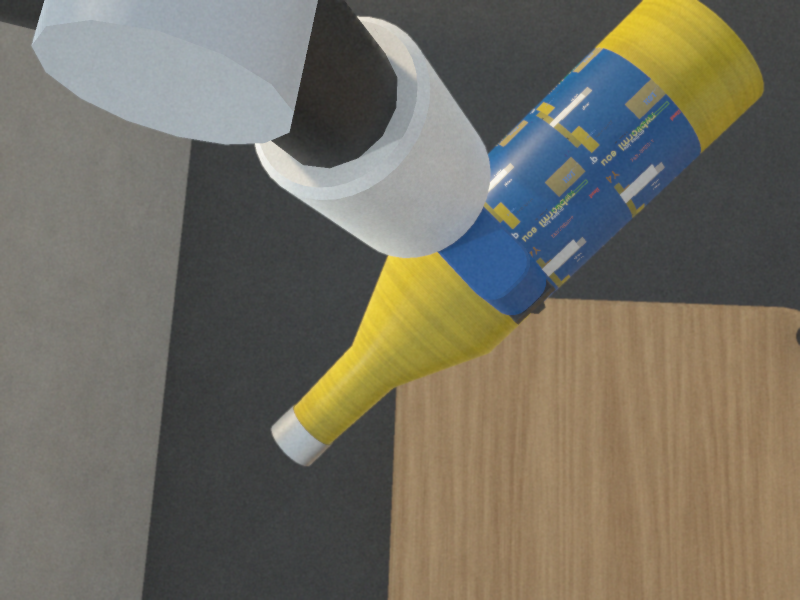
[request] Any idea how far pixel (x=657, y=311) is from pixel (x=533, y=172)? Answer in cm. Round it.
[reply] 44cm
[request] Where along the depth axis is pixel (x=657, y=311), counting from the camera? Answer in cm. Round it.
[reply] 76cm
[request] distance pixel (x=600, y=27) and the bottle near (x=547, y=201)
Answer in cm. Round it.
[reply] 107cm
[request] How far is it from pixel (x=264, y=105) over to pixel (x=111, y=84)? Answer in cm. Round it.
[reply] 4cm
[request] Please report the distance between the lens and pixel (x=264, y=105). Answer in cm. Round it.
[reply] 17cm
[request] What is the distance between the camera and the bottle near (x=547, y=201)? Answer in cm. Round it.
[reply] 37cm
